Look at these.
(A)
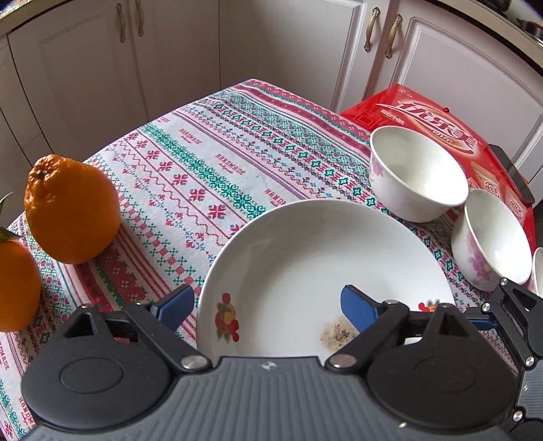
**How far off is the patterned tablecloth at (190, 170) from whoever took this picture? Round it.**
The depth is 24 cm.

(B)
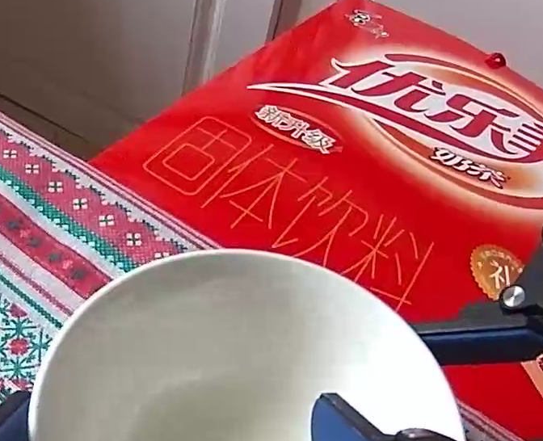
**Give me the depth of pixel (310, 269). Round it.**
The depth is 18 cm.

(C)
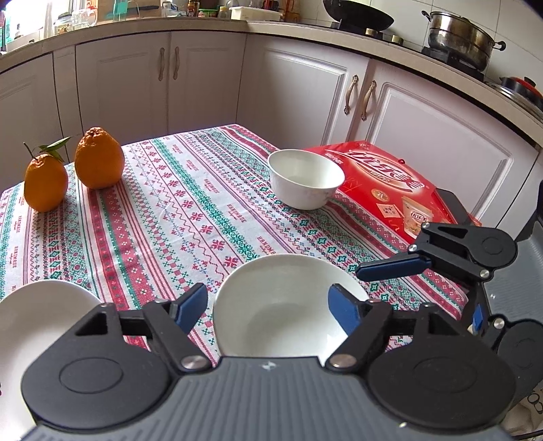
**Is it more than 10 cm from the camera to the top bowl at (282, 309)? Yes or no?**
Yes

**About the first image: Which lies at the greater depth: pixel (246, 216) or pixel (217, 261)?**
The farther one is pixel (246, 216).

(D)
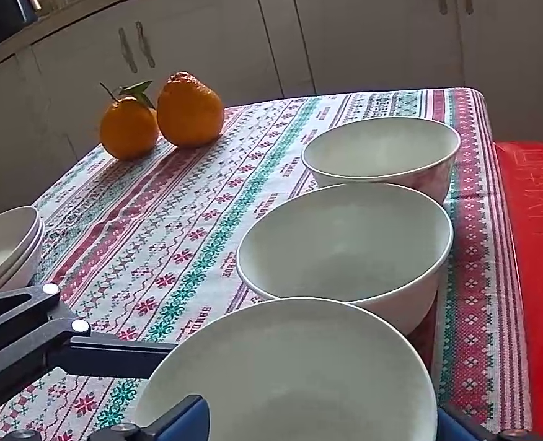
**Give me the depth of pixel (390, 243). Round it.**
It's 26 cm away.

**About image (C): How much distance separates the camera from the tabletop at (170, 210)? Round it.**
31 cm or so.

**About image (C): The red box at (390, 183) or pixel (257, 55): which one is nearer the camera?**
The red box at (390, 183) is the nearer one.

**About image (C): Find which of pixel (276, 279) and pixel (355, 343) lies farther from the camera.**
Pixel (276, 279) is further.

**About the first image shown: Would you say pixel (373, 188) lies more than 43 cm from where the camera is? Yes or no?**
No

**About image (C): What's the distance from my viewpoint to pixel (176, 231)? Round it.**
Close to 29 cm.

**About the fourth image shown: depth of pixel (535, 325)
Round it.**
22 cm.

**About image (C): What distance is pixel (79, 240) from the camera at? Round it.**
Roughly 25 cm.

